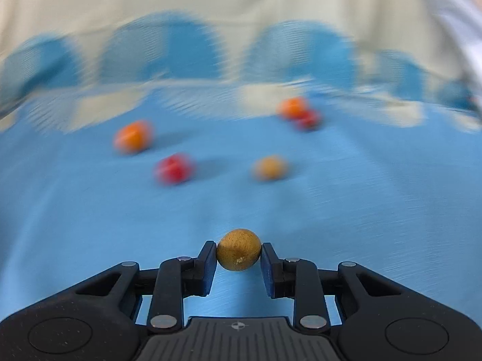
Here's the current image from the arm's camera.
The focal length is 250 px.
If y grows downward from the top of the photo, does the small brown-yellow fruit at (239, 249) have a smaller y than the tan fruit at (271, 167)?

no

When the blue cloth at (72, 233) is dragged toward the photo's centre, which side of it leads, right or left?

right

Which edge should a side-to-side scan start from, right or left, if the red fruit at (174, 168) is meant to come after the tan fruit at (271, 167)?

right

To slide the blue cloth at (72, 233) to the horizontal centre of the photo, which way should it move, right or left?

right

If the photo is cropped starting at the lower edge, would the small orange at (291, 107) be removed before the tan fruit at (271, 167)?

no

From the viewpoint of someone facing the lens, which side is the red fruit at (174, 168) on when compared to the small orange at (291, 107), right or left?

right

